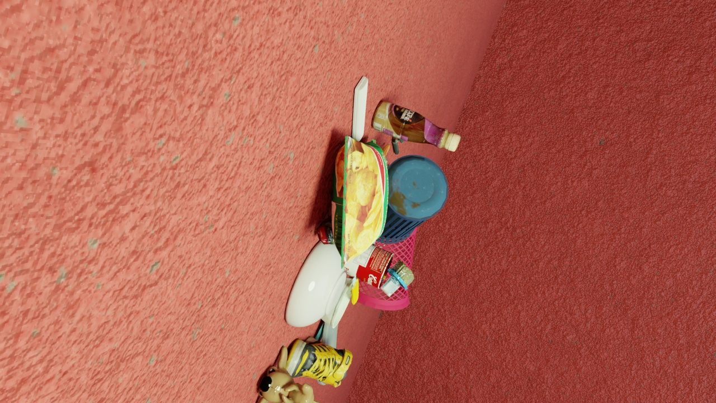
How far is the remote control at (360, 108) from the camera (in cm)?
84.5
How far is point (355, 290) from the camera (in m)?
1.125
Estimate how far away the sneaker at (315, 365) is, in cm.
113.9
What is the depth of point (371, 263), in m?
1.119
